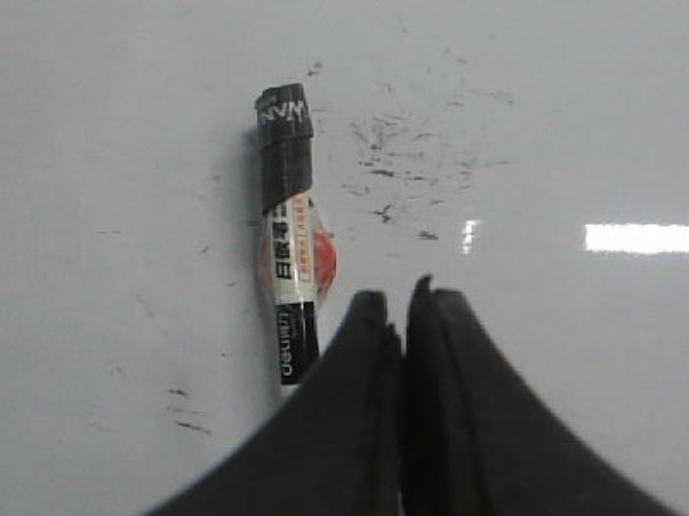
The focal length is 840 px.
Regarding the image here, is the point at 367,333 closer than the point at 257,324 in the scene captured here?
Yes

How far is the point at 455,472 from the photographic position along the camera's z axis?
0.254 feet

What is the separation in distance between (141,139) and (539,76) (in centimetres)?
16.2

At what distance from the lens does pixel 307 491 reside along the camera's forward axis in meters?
0.069

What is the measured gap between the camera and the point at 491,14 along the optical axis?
13.11 inches

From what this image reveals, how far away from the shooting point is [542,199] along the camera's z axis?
33.1cm

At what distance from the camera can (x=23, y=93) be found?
0.344 m

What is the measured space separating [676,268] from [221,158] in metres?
0.186

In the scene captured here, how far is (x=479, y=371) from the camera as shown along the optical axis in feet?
0.307

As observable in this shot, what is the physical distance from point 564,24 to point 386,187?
0.326 feet

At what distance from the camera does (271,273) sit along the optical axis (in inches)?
12.32

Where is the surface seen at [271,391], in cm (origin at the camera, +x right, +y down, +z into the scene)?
(-2.8, 5.1, 33.5)

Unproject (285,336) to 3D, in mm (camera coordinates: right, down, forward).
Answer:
(-21, 28, 309)

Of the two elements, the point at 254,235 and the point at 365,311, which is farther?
the point at 254,235

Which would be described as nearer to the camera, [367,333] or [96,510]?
[367,333]

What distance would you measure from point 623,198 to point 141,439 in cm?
20.9

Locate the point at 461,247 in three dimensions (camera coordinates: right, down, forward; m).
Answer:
(0.047, -0.004, 0.333)

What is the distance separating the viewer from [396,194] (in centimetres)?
33.5

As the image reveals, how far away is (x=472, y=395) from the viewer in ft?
0.287

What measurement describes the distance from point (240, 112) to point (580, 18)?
5.67 inches

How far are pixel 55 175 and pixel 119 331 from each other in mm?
67
